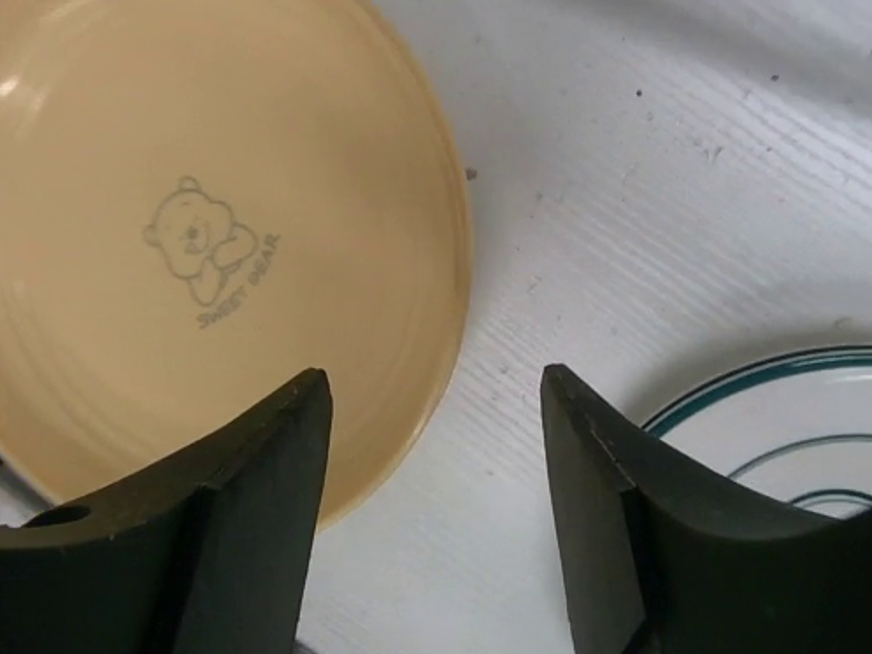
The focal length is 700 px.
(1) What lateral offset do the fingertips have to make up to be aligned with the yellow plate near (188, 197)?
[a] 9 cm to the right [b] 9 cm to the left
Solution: [b]
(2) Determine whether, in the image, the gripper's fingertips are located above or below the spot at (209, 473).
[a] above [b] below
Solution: [a]
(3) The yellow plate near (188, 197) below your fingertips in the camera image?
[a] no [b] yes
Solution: [a]
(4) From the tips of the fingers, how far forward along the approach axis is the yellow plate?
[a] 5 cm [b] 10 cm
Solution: [b]
